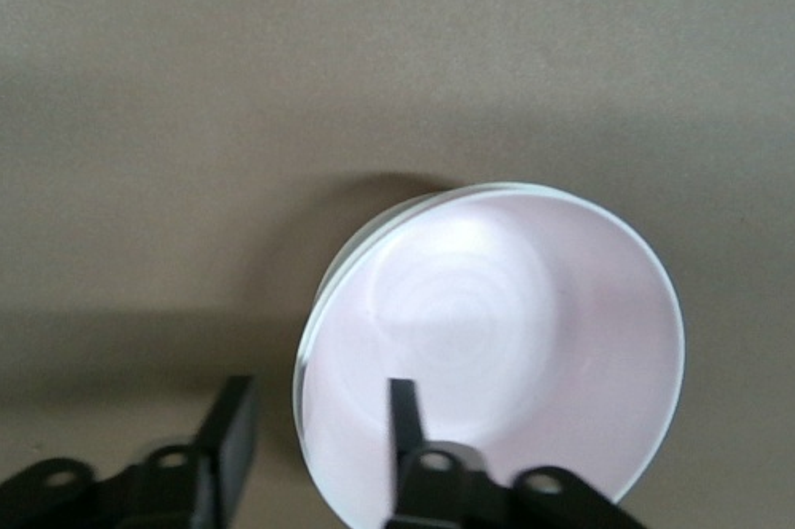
Question: Relative to the gripper's current aim, how far over and up or down is the white bowl at pixel (524, 308)? Round it. Don't use digits.
Answer: Seven centimetres right, two centimetres up

Question: How far ahead of your fingertips is the white bowl at pixel (524, 308), counting only the way the gripper faces? Round it. Don't use digits.
Answer: Six centimetres

